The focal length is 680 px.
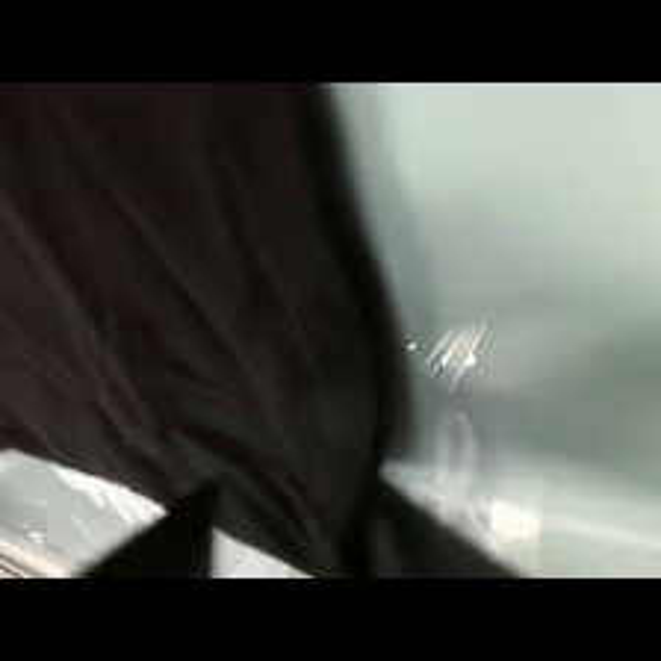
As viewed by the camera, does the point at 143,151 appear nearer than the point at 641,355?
No

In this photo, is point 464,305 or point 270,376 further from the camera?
point 270,376

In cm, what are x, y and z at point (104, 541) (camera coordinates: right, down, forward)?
(-9.6, 9.1, 35.5)

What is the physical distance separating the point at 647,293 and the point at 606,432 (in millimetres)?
37

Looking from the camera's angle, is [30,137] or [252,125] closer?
[252,125]

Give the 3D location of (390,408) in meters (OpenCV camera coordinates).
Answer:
(0.027, 0.011, 0.177)

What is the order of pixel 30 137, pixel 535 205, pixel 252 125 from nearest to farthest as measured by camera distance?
1. pixel 535 205
2. pixel 252 125
3. pixel 30 137

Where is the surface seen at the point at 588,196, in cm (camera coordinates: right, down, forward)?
(4.7, -2.7, 10.6)

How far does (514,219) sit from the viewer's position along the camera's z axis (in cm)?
11.6

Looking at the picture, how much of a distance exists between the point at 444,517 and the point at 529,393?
60 mm

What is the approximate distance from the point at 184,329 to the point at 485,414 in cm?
9.2

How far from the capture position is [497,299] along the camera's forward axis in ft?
0.435

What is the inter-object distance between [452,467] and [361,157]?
0.282ft

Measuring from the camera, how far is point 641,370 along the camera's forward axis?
0.403ft

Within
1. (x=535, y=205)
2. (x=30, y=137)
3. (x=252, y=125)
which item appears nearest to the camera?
(x=535, y=205)

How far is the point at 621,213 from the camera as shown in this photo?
0.344 feet

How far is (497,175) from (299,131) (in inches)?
1.71

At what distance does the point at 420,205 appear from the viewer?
5.08 inches

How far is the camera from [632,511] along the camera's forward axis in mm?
146

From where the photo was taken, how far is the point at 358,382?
0.178 metres

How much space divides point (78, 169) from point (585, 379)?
0.140 m

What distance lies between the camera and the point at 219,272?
17.8cm

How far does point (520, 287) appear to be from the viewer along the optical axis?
124 millimetres
